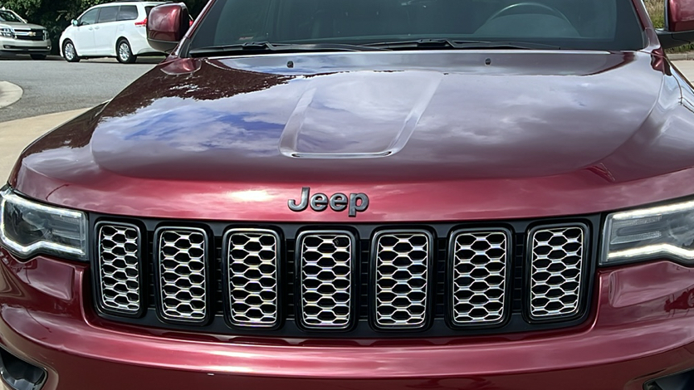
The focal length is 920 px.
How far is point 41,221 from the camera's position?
2.21m

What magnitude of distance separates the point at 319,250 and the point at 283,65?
1204mm

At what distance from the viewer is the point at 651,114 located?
226 centimetres

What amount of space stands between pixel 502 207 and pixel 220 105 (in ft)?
3.11

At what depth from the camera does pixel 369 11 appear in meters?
3.44

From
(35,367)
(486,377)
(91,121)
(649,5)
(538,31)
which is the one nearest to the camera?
(486,377)

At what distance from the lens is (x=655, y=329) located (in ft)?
6.10

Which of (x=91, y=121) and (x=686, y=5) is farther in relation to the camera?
(x=686, y=5)

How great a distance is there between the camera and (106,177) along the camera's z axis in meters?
2.12

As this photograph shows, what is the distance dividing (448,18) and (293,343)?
1775 mm

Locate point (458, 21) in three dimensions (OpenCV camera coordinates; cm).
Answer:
(40, -62, 334)

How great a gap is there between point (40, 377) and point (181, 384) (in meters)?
0.42

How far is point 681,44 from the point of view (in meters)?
3.68

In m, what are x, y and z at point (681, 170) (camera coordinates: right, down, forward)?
(0.73, -0.05, 1.99)

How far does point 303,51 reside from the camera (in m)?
3.21

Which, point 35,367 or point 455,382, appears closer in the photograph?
point 455,382

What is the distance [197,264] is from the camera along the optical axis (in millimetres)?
2000

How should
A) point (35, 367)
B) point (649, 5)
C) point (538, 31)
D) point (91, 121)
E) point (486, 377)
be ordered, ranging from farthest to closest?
point (649, 5) → point (538, 31) → point (91, 121) → point (35, 367) → point (486, 377)

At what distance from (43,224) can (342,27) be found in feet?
5.11

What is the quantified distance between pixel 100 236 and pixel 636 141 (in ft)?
4.05

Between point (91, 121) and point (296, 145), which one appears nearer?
point (296, 145)

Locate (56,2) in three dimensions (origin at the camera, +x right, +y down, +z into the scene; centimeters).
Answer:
(-1061, -705, 3491)

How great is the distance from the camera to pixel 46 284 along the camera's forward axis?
216 centimetres
